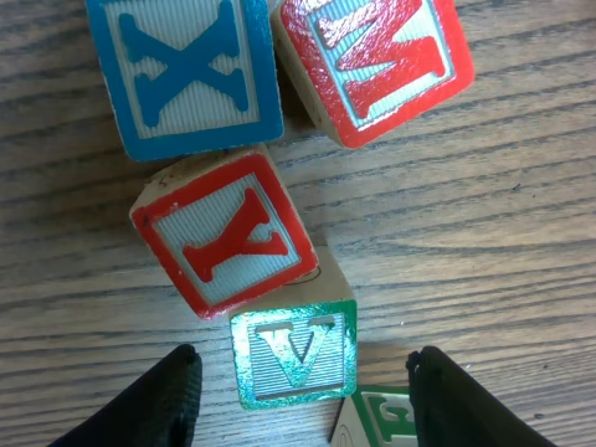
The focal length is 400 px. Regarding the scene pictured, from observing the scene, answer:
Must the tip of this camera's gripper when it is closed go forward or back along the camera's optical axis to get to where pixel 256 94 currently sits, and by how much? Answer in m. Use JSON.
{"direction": "back", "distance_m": 0.021}

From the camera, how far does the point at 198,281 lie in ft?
0.28

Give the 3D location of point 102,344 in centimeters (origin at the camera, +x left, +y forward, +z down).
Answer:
(5.9, 12.3, 3.7)

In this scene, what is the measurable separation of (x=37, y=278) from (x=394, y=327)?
0.361ft

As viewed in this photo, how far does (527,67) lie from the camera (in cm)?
11.1

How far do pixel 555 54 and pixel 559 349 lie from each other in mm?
109

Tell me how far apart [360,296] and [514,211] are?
5.6 centimetres

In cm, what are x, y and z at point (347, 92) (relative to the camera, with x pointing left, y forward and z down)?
(-0.9, 7.6, -2.5)

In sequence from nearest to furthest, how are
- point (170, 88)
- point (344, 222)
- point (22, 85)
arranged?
point (170, 88) → point (22, 85) → point (344, 222)

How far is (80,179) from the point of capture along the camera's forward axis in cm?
10.5

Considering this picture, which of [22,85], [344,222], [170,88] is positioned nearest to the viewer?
[170,88]

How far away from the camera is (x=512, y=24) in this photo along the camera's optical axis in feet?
0.35

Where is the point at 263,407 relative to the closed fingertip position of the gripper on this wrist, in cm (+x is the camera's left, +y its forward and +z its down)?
(0.9, 0.5, 1.2)

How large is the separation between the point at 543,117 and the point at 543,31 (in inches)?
0.92

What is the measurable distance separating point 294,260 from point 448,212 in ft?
0.20

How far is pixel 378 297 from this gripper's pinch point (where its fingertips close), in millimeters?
45

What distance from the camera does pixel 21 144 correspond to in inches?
3.92

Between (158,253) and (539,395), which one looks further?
(539,395)

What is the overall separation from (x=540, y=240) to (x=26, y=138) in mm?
154

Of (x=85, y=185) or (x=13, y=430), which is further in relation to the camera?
(x=13, y=430)

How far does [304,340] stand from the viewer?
0.09 meters

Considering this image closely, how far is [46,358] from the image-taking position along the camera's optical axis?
0.400 feet

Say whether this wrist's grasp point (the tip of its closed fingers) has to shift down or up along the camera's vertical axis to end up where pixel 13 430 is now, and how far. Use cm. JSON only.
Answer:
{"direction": "down", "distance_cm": 3.3}

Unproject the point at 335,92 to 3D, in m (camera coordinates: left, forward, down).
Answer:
(-0.007, 0.075, -0.024)

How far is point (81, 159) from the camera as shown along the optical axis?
0.10 meters

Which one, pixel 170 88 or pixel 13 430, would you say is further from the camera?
pixel 13 430

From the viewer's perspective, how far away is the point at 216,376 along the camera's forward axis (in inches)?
5.26
